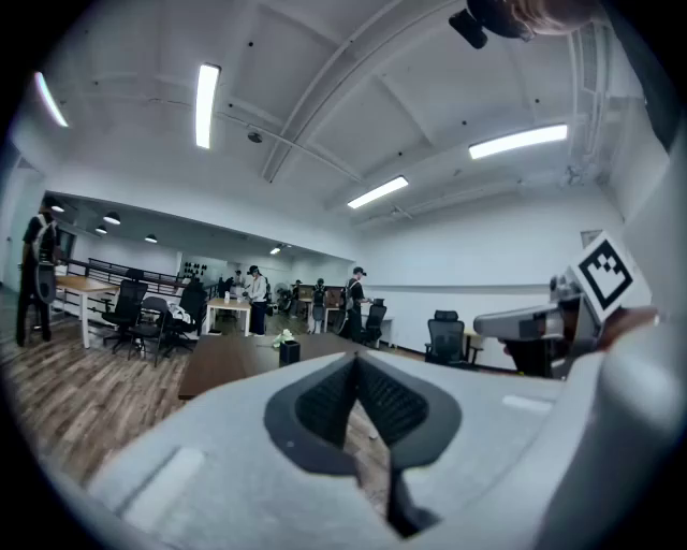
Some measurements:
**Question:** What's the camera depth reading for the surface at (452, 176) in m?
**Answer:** 2.47 m

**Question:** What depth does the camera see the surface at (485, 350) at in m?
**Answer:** 2.28 m

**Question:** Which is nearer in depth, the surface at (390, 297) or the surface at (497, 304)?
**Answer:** the surface at (497, 304)

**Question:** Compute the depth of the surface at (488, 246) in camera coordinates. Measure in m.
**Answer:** 2.47 m

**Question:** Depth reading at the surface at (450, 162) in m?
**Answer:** 2.16 m

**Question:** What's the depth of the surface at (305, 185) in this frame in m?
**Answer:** 3.53 m

